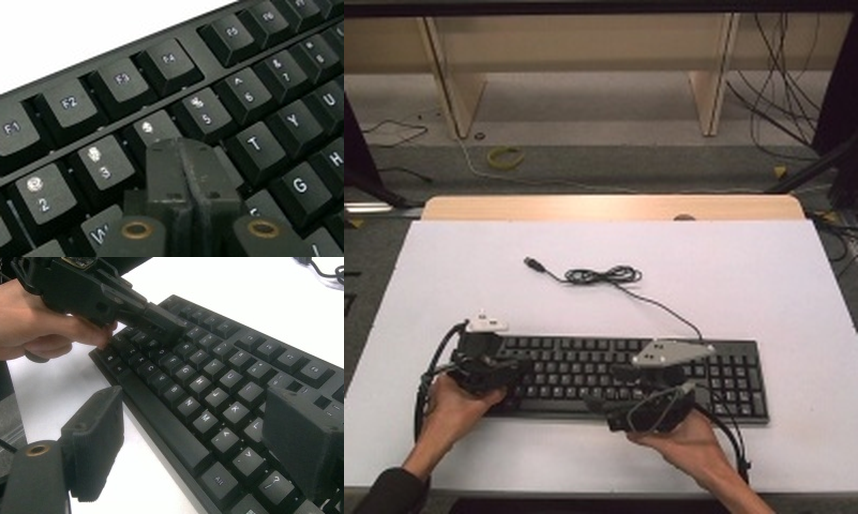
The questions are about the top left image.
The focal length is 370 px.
Input: What's the additional depth of the keyboard at <332, 110> compared with the spot at <16, 127> in cm? Digits only.
Output: 3.4
Input: I'd like to know the distance between the keyboard at <332, 110> and the spot at <195, 251>. Use cm. Digits only.
Output: 8.8
Input: Of the spot at <195, 251> and the spot at <63, 100>, which sits deeper in the scene?
Output: spot at <63, 100>
Input: From where this photo was taken, how far away is the spot at <210, 79> in cm? Digits only.
Output: 13.4
Input: I'd like the distance from the camera to the spot at <332, 182>. Use cm. Digits only.
Output: 12.8
Input: How far is it from the spot at <74, 150> over to the spot at <210, 79> in cm? Digits only.
Output: 5.5
Input: At what distance from the camera does the spot at <74, 150> appear in cm? Digits only.
Output: 11.0
Input: What is the distance between the camera and the spot at <90, 9> in cm? Digits only.
Output: 16.1
